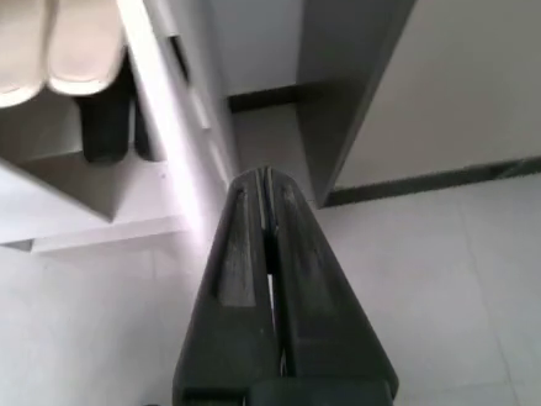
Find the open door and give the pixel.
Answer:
(170,94)

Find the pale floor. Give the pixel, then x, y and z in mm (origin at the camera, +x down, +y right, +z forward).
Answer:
(483, 267), at (157, 520, 1031)

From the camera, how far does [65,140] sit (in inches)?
26.14

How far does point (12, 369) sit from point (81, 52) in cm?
97.9

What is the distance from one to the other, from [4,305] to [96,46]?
37.22 inches

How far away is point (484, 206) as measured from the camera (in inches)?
41.61

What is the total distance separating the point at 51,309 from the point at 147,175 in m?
0.47

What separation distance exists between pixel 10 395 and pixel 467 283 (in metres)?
1.20

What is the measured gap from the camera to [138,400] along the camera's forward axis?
99.5cm

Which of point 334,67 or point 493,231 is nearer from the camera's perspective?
point 334,67

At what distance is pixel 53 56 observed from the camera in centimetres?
39.9

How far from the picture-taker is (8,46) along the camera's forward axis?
0.41 m

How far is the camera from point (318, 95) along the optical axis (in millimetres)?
783

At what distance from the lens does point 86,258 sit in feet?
3.47

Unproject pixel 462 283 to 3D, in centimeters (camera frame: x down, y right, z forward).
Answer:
(19.6, 46.7, 102.3)

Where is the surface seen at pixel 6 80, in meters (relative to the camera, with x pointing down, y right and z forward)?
(-0.128, -0.276, 0.396)

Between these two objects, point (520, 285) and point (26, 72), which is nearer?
point (26, 72)

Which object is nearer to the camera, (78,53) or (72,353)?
(78,53)

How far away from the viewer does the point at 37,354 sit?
3.309 ft
